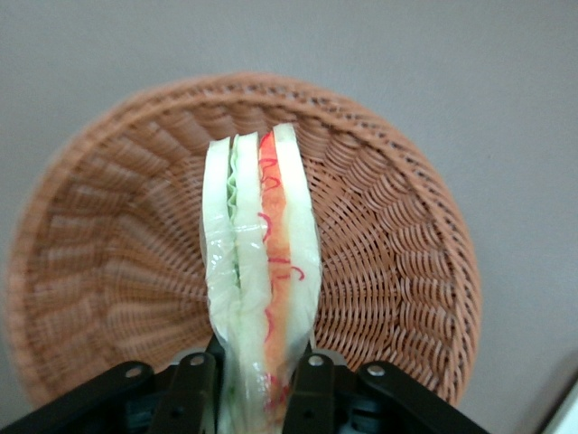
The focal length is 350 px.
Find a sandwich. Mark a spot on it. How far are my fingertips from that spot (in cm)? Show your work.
Where the fingertips would meet: pixel (265, 334), depth ~ 16.3 cm
Sandwich: pixel (262, 270), depth ~ 13.7 cm
Forward = object depth - fingertip depth = 13.7 - 16.3 = -2.6 cm
Right of the fingertips ~ 0.1 cm
Down from the fingertips ~ -3.3 cm
Distance = sqrt(forward**2 + right**2 + down**2) = sqrt((-2.6)**2 + 0.1**2 + (-3.3)**2) = 4.2 cm
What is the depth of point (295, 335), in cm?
13.1
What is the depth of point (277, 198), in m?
0.147
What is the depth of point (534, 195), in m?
0.261
